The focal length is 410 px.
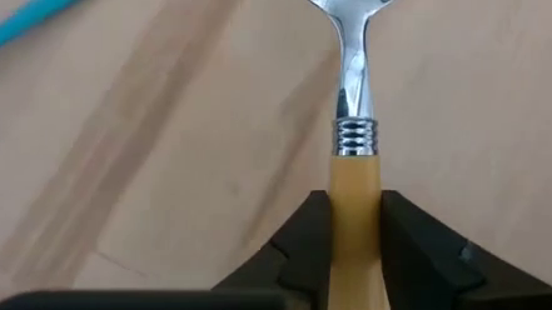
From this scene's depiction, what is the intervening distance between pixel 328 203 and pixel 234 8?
0.090 m

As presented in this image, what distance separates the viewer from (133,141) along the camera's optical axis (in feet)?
0.495

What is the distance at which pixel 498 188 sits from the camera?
148 millimetres

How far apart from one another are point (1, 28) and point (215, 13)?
0.074m

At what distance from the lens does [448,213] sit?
14.9 cm

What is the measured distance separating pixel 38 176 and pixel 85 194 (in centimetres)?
1.8

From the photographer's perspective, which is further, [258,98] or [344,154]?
[258,98]

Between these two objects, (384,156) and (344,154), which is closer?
(344,154)

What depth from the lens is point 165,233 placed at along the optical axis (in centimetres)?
15.0

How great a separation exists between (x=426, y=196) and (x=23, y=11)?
0.523ft

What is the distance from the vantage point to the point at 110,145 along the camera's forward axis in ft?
0.496

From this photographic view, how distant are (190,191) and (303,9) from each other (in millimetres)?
79

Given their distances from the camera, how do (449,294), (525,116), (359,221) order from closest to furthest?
(449,294) < (359,221) < (525,116)

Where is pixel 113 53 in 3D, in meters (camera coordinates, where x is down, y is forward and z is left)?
(-0.037, 0.152, 0.059)

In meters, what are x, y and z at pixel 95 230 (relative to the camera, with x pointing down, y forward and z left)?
(0.027, 0.151, 0.063)

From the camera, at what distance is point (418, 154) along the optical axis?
0.149m

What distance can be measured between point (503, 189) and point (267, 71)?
10.1 cm

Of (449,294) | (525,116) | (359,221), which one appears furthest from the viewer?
(525,116)

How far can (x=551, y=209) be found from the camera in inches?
5.82

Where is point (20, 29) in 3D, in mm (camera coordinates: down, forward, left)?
(-45, 149, 90)

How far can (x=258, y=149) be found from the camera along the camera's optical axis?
5.91 inches

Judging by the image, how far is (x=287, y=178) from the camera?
150mm

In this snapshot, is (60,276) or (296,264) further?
(60,276)
